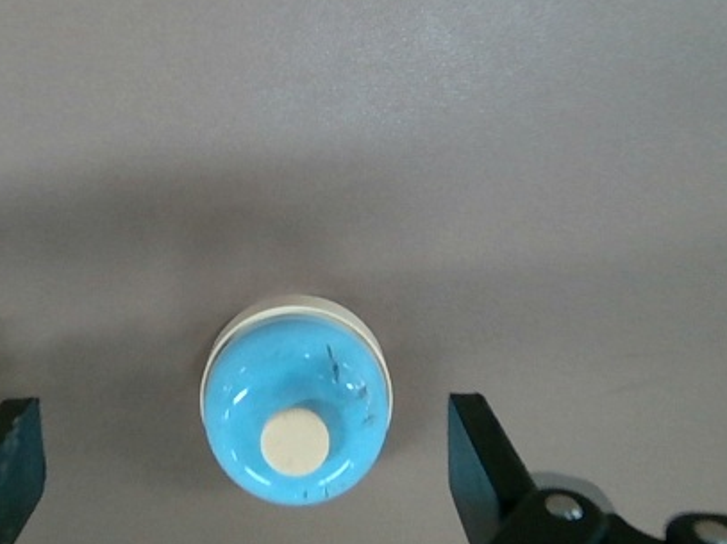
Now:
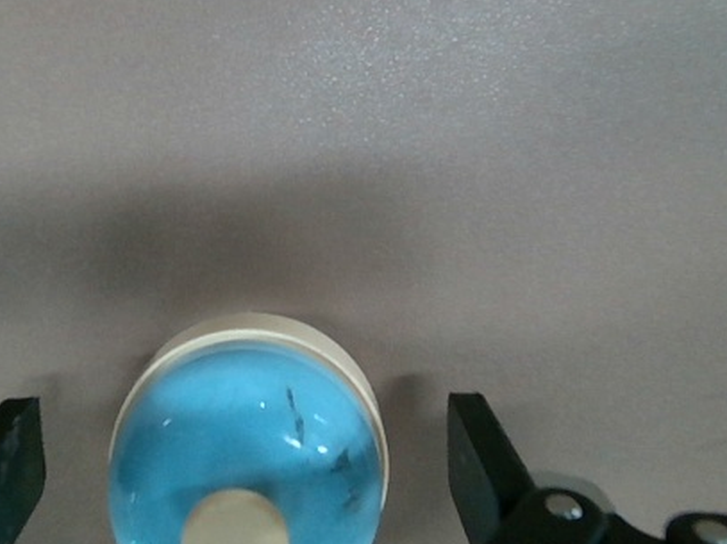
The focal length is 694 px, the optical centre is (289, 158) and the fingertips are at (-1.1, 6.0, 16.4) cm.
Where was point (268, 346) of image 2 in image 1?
[310, 317]
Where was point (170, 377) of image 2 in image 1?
[244, 338]
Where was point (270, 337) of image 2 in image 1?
[311, 311]
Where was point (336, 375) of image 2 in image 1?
[356, 336]
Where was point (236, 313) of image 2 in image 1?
[285, 294]
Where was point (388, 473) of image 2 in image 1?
[392, 401]
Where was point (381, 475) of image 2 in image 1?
[387, 403]
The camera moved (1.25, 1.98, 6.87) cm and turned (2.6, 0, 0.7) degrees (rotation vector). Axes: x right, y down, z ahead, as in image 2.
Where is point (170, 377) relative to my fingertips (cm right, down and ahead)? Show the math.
Same point in image 1: (244, 338)
Lens distortion: small
Corrected for the turn = (244, 338) rotated by (-2.6, 0, -0.7) degrees = (246, 373)
Shift in x = 246 − 170 = 76 px
Pixels from centre = 246 − 289 = -43 px
Depth = (focal length × move right − pixels from centre × move ahead) ÷ shift = (694 × 1.25 − (-43) × 6.87) ÷ 76 = (867.5 − (-295.41)) ÷ 76 = 1162.91 ÷ 76 = 15.3 cm
Right of the camera = (x − centre x) × depth ÷ focal length = (170 − 289) × 15.3 ÷ 694 = -2.6 cm
Down from the camera = (y − centre y) × depth ÷ focal length = (377 − 158) × 15.3 ÷ 694 = 4.8 cm
From the fingertips = (right, down, depth) − fingertips = (-2.6, 4.8, 15.3) − (-1.1, 6.0, 16.4) = (-1.5, -1.2, -1.1) cm
Between the fingers? maybe
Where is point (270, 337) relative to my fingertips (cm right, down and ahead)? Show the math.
Same point in image 1: (311, 311)
Lens distortion: small
Corrected for the turn = (311, 311) rotated by (-2.6, 0, -0.7) degrees = (313, 344)
Shift in x = 313 − 270 = 43 px
Pixels from centre = 313 − 289 = 24 px
Depth = (focal length × move right − pixels from centre × move ahead) ÷ shift = (694 × 1.25 − 24 × 6.87) ÷ 43 = (867.5 − 164.88) ÷ 43 = 702.62 ÷ 43 = 16.3 cm
Right of the camera = (x − centre x) × depth ÷ focal length = (270 − 289) × 16.3 ÷ 694 = -0.4 cm
Down from the camera = (y − centre y) × depth ÷ focal length = (337 − 158) × 16.3 ÷ 694 = 4.2 cm
From the fingertips = (right, down, depth) − fingertips = (-0.4, 4.2, 16.3) − (-1.1, 6.0, 16.4) = (0.7, -1.8, -0.1) cm
Between the fingers? maybe
